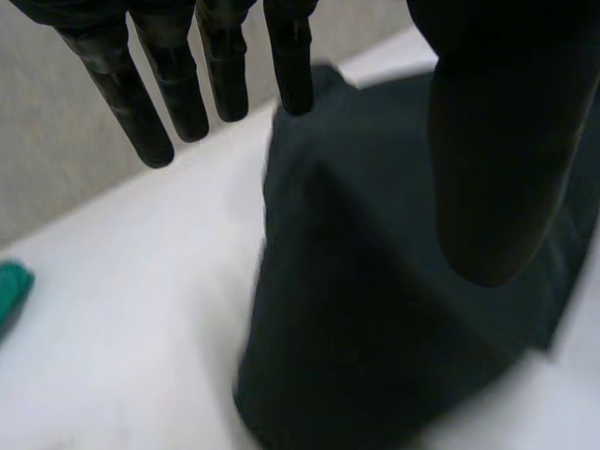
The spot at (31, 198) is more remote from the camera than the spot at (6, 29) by three inches.
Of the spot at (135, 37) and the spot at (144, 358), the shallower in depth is the spot at (144, 358).
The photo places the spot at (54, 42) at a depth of twenty-four inches.
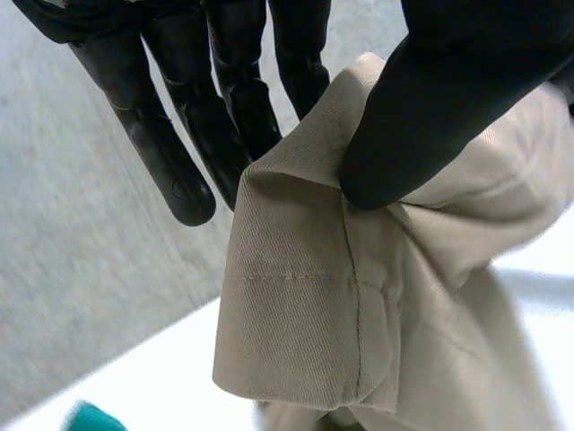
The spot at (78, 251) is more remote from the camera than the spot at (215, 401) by eight inches.
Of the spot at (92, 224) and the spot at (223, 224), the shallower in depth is the spot at (92, 224).
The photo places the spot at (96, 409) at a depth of thirteen inches.
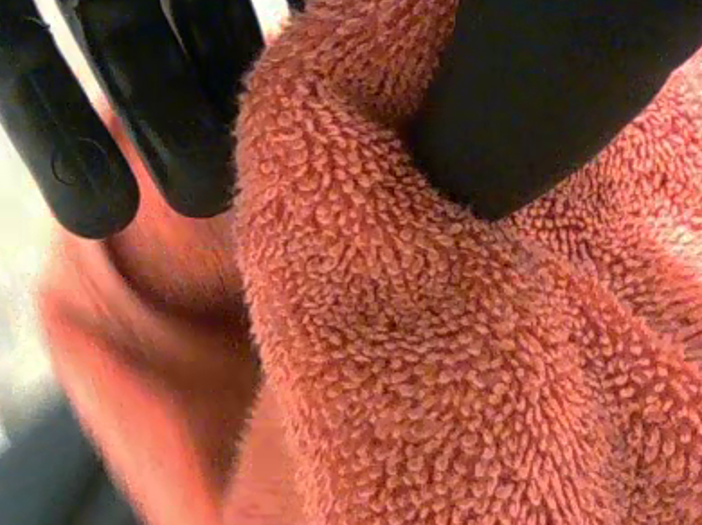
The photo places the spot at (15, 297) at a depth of twenty inches.
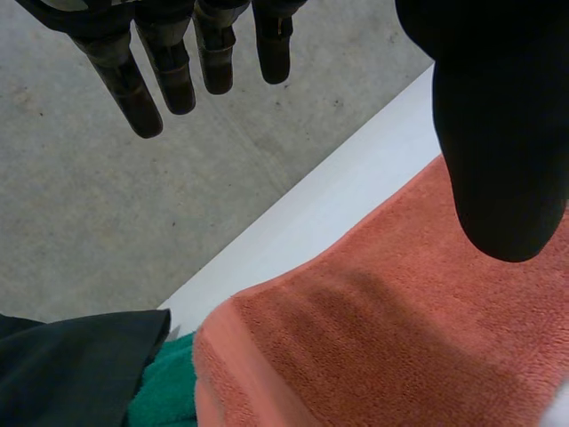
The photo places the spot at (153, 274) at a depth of twenty-six inches.
